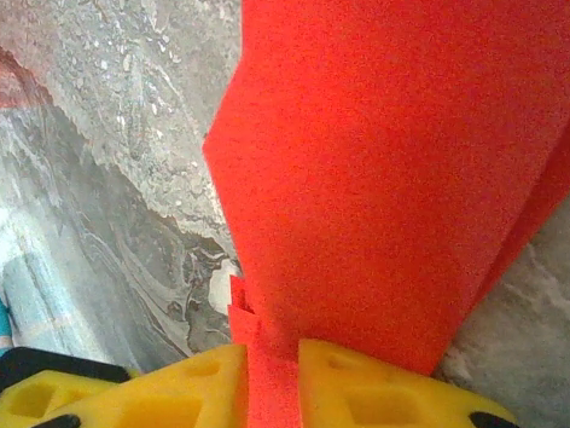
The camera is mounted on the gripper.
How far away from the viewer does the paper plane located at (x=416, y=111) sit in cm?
6.7

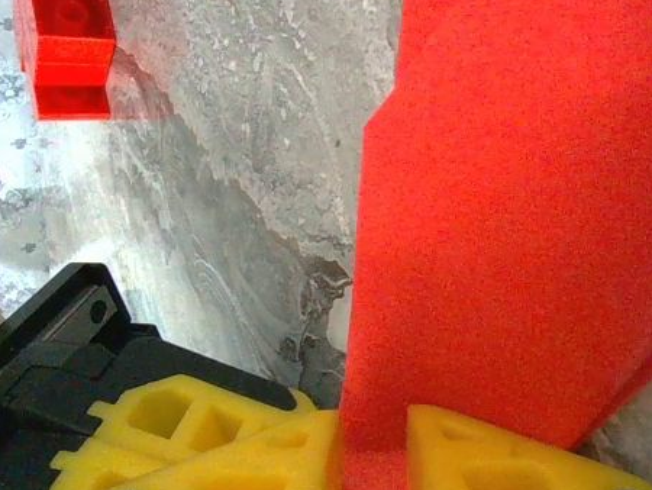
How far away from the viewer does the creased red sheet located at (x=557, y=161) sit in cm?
6.2

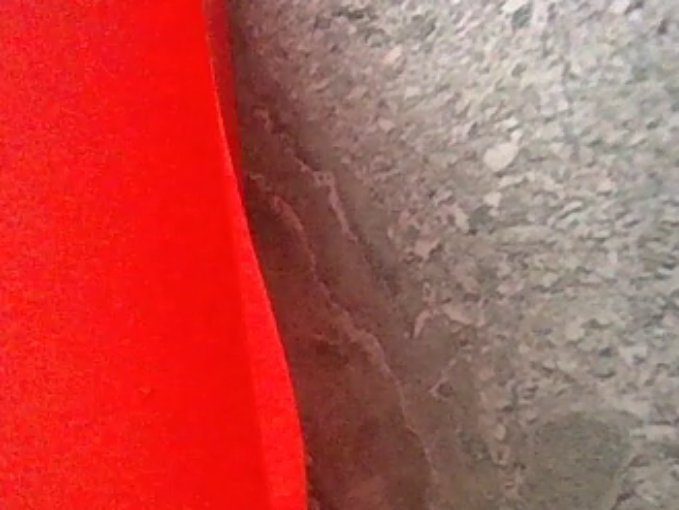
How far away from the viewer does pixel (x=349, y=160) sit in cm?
9.8

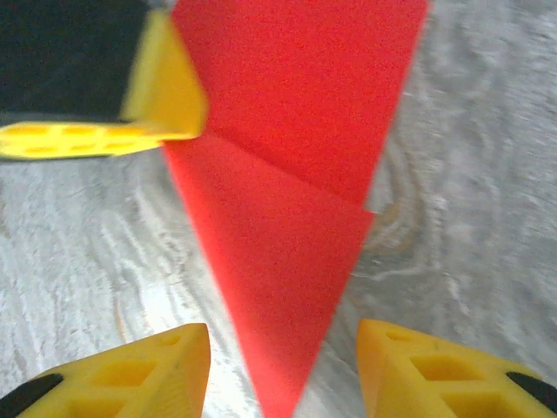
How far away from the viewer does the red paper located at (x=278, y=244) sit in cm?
14.2

